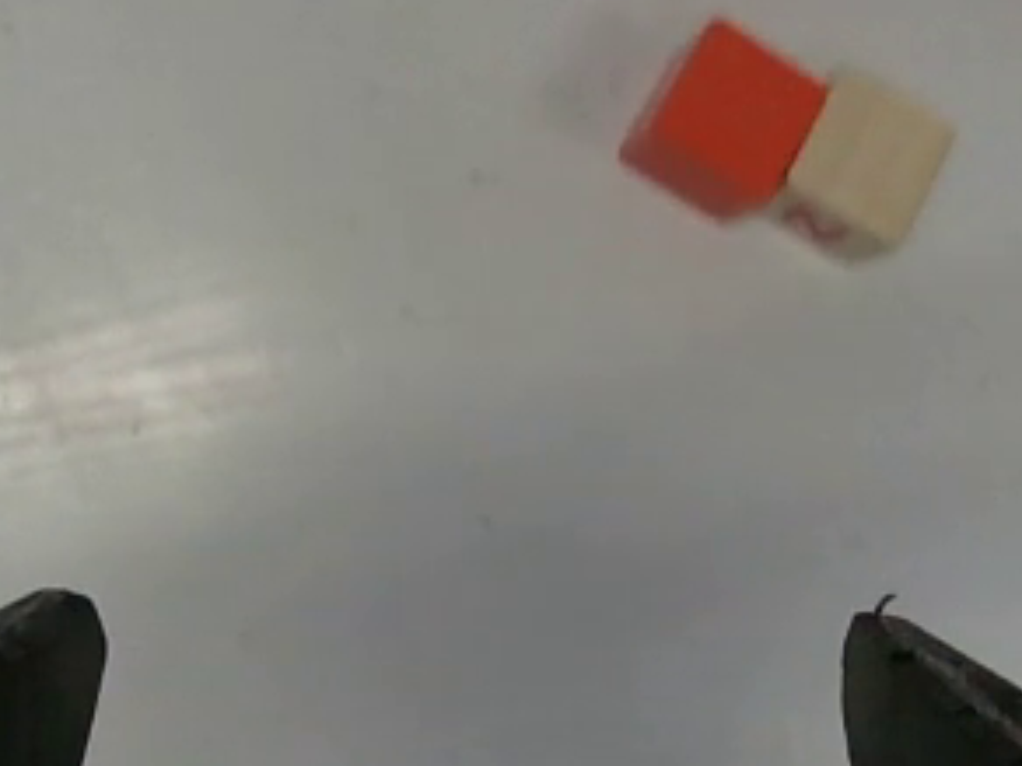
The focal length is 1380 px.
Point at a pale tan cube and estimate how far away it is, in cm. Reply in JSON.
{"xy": [862, 173], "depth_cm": 29.5}
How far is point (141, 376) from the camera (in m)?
0.296
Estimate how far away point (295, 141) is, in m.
0.301
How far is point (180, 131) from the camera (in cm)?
29.6
